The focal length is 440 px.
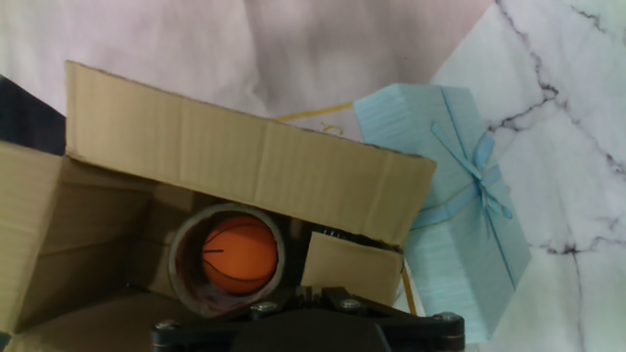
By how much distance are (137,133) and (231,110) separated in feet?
0.185

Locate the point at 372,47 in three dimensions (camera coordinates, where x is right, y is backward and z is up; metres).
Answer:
(0.050, -0.392, 0.110)

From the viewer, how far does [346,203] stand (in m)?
0.237

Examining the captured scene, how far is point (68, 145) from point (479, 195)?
25.6cm

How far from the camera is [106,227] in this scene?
0.323 metres

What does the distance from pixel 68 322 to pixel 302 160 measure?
188 mm

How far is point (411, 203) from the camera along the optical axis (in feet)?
0.760

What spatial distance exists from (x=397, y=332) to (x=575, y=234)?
32.8cm

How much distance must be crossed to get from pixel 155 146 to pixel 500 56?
0.990 feet

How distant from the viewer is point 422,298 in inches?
9.87

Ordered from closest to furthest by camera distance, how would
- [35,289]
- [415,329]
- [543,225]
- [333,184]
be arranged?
[415,329] → [333,184] → [35,289] → [543,225]

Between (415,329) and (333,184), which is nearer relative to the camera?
(415,329)

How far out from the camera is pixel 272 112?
391 millimetres

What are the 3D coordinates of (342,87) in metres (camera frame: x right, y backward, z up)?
(0.024, -0.391, 0.075)

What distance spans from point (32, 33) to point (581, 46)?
49.0 cm

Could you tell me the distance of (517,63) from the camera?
0.387 m

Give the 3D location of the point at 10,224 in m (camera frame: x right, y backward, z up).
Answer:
(-0.172, -0.249, -0.029)

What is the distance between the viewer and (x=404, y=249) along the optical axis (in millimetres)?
249

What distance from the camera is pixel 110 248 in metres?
0.337

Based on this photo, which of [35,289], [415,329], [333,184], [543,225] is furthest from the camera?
[543,225]

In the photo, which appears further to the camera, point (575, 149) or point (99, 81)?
point (575, 149)

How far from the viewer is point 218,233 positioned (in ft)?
1.097

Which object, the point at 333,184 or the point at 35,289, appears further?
the point at 35,289
